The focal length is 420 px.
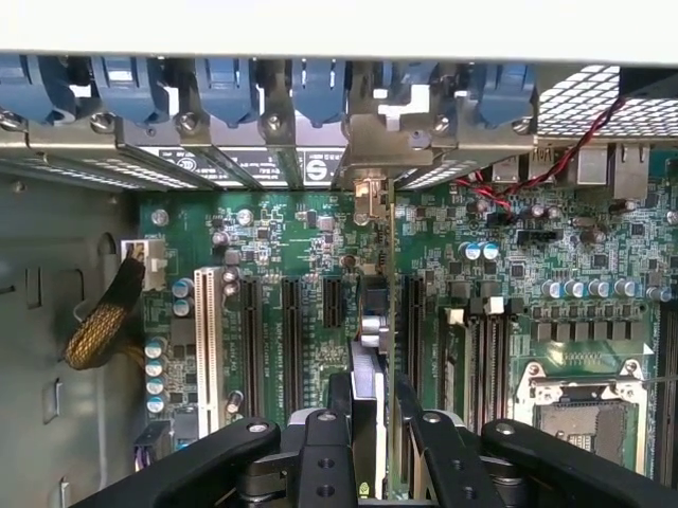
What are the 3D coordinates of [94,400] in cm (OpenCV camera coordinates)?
(-10.4, 6.1, 17.7)

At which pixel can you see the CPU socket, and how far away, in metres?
(577, 406), 0.223 metres

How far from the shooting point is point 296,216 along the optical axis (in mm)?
210

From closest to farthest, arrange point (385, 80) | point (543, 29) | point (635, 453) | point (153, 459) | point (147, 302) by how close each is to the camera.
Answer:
point (543, 29) < point (385, 80) < point (153, 459) < point (147, 302) < point (635, 453)

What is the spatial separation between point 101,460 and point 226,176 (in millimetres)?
136

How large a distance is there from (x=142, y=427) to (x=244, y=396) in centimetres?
5.3

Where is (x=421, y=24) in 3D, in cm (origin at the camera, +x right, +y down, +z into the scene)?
(1.2, -3.3, 5.9)

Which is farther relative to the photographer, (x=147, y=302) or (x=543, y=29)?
(x=147, y=302)

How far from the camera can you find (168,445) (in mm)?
204

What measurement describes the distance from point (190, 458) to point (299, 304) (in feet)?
0.408

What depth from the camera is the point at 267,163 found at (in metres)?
0.133

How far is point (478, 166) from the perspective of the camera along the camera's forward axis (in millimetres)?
131

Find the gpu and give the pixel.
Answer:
(373, 337)

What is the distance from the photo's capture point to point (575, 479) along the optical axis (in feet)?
0.269

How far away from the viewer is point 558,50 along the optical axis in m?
0.061

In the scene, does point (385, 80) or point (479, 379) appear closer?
point (385, 80)

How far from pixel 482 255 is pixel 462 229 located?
1.7cm

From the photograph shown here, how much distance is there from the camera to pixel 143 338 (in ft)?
0.684

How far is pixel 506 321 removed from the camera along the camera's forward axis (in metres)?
0.212
